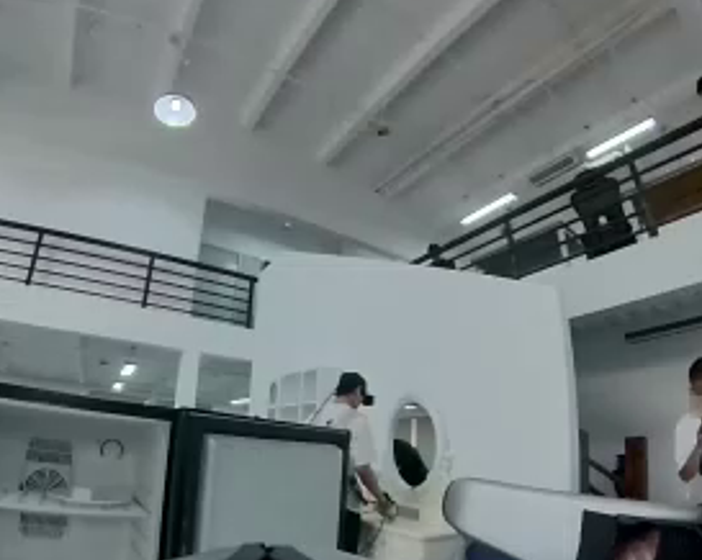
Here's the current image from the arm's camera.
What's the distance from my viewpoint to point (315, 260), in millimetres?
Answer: 4072
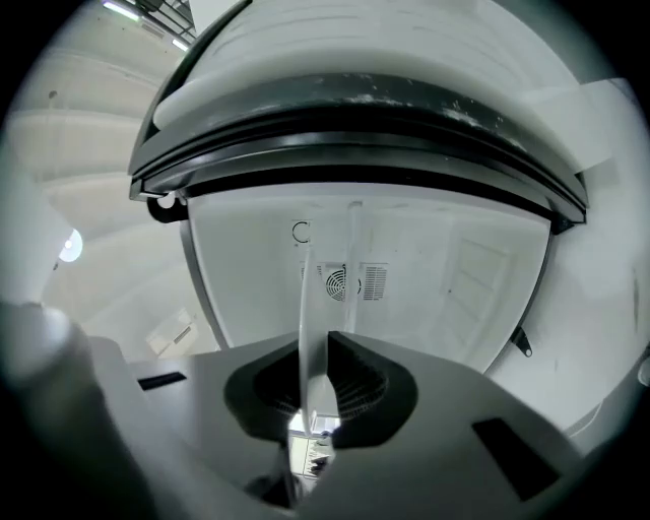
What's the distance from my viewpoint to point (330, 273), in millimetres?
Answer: 339
